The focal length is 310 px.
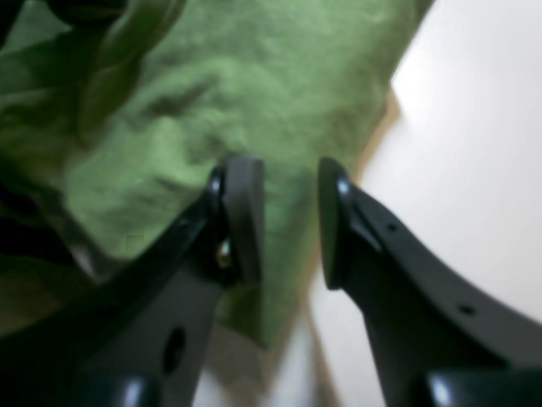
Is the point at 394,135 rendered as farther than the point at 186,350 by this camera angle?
Yes

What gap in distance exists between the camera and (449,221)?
171 millimetres

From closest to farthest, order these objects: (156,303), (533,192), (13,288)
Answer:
(156,303), (533,192), (13,288)

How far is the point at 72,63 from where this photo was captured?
194 mm

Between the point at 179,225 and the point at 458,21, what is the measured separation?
22.6 centimetres

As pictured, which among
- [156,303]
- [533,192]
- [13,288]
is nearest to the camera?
[156,303]

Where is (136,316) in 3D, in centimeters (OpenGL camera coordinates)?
(-2.4, -2.0, -5.6)

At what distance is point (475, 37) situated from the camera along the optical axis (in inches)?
7.60

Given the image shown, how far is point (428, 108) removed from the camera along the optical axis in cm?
18.8

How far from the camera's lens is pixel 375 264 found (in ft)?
0.250

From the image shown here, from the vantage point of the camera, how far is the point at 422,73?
0.193m

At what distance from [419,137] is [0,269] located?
155.3 centimetres

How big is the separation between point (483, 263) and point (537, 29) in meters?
0.158

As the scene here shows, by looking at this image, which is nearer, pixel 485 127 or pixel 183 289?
pixel 183 289

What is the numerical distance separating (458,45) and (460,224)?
11.8 centimetres

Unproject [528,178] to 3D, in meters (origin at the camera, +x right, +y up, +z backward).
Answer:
(0.149, 0.014, -0.169)

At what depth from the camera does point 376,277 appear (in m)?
0.077

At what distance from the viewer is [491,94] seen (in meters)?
0.184

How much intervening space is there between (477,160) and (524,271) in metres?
0.067

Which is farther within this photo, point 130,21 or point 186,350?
point 130,21

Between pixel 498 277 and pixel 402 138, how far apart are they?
0.309 feet

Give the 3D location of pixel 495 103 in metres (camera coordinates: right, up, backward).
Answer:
(0.139, 0.062, -0.182)

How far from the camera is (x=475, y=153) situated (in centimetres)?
17.7
